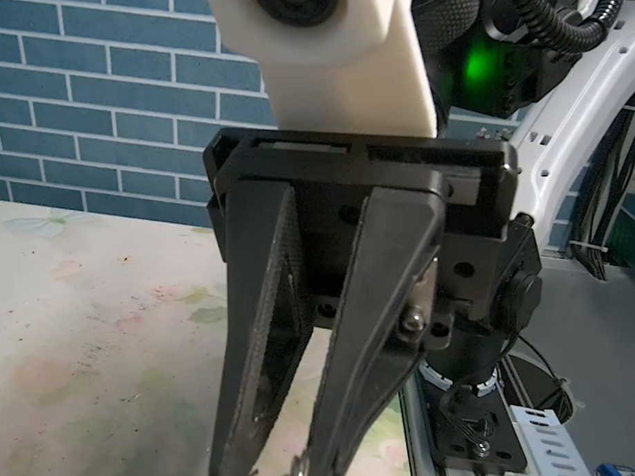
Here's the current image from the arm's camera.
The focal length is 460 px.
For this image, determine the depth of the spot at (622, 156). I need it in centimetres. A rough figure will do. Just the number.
63
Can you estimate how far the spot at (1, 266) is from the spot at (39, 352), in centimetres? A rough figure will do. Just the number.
17
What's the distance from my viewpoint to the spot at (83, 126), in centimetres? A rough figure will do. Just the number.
67
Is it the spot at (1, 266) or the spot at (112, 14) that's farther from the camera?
spot at (112, 14)
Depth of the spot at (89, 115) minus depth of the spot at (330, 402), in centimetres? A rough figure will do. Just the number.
55
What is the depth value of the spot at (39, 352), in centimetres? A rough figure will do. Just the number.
39
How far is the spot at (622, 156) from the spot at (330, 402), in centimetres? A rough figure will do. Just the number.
66
